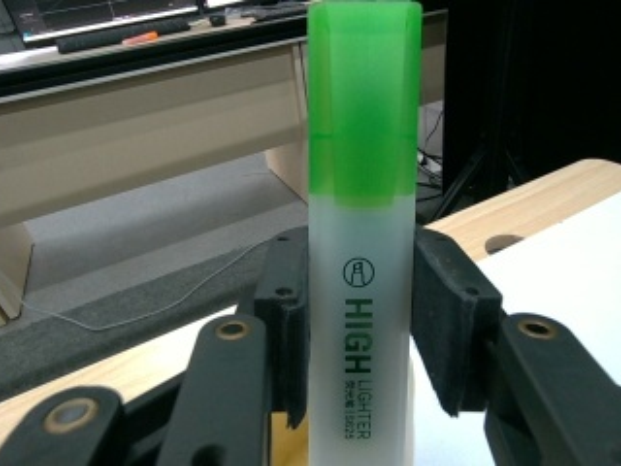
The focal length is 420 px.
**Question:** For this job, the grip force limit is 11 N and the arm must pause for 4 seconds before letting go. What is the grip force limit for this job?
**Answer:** The grip force limit is 11 N.

**Question:** Say how far the spot at pixel (76,98) is from the green-capped highlighter near (363,241). Report lengths in mm.
**Answer:** 1462 mm.

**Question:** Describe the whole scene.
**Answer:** A dark gripper holds a highlighter with a green cap and a whitish body upright in front of the camera. Behind it is a light wooden table with a white surface on it. Further back are a desk, a grey floor and a thin cable lying across the floor.

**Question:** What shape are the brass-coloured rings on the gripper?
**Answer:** Round, like small circles

**Question:** I want to know how far the spot at pixel (598,307) is from the spot at pixel (352,400). Report lengths in mm.
**Answer:** 318 mm.

**Question:** Need to know if the spot at pixel (598,307) is further from the camera than the spot at pixel (352,400).
**Answer:** Yes.

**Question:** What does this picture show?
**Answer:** It shows a highlighter standing upright between the dark jaws of a gripper, with desks in the background.

**Question:** From where this photo was taken, how far away is the green-capped highlighter near (363,241) (mm)?
**Answer:** 85 mm.

